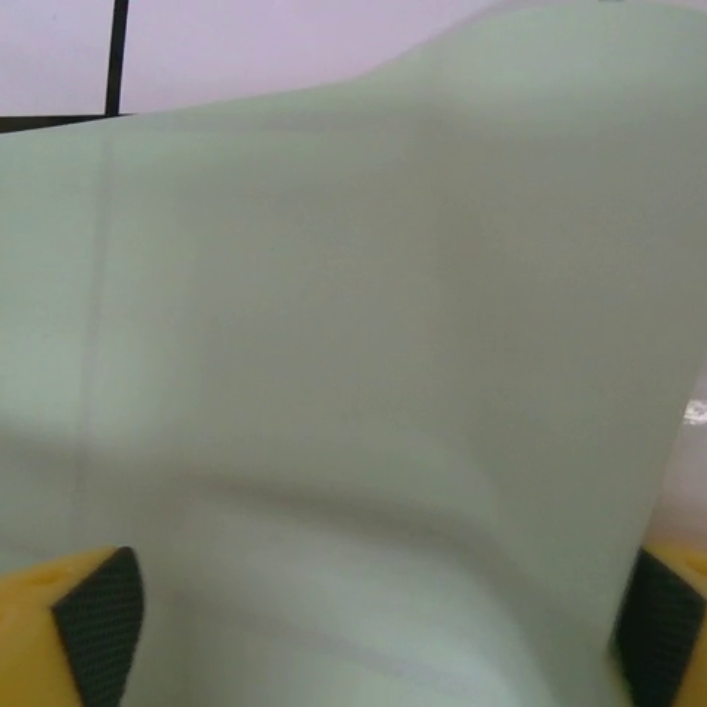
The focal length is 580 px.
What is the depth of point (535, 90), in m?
0.10
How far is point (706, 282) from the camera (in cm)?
9.0
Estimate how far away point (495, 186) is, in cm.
10.0
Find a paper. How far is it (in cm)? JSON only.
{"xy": [351, 346], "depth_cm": 11.0}
